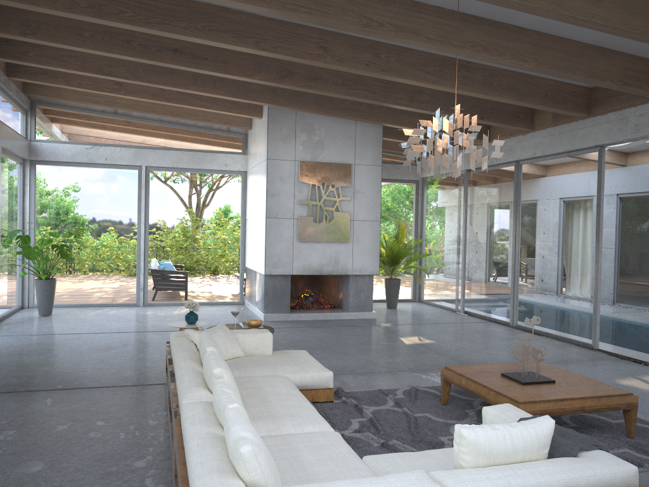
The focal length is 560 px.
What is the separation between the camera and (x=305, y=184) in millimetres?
9465

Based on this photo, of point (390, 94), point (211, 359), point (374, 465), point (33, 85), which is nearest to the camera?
point (374, 465)

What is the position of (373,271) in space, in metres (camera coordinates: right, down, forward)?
(0.86, 0.48, 9.86)

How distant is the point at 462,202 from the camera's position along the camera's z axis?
10.8 m

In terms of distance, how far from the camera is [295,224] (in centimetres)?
943

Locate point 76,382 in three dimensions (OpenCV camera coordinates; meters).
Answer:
(-2.39, 1.34, 5.41)

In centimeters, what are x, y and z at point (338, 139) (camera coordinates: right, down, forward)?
(24, -177, 962)

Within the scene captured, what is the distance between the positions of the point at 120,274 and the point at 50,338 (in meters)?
3.30

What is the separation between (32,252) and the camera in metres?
8.78

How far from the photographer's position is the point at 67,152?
10.3 m

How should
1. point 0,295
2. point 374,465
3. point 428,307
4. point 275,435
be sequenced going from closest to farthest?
point 374,465
point 275,435
point 0,295
point 428,307

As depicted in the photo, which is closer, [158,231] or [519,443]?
[519,443]

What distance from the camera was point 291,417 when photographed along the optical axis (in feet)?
11.8

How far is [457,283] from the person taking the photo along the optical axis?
10907mm

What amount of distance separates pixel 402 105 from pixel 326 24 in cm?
292

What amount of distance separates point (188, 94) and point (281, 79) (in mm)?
2515

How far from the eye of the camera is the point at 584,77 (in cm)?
607

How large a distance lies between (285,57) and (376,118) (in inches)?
121

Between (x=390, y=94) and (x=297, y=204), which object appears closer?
(x=390, y=94)

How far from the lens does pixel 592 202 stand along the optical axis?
25.2 feet

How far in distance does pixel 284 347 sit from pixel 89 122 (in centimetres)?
617

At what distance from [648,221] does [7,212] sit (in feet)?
40.2

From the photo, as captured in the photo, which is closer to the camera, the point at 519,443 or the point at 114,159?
the point at 519,443
